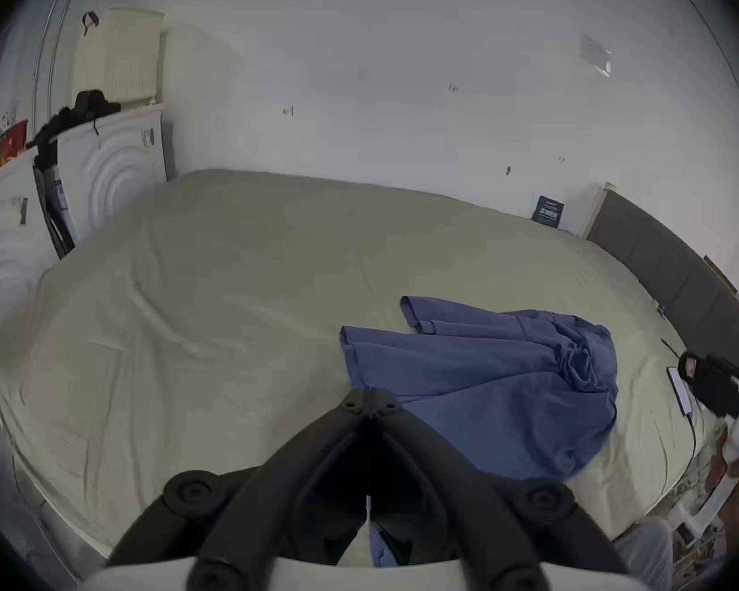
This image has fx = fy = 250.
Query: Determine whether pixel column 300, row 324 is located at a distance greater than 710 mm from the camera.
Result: No
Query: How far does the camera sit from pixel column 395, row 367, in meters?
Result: 0.307 m
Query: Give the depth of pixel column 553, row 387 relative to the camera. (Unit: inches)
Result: 11.4 in
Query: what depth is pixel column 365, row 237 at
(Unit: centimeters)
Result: 56.5 cm
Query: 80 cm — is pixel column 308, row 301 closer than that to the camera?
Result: Yes
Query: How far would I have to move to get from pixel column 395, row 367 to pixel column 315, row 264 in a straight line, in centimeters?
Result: 24.9 cm
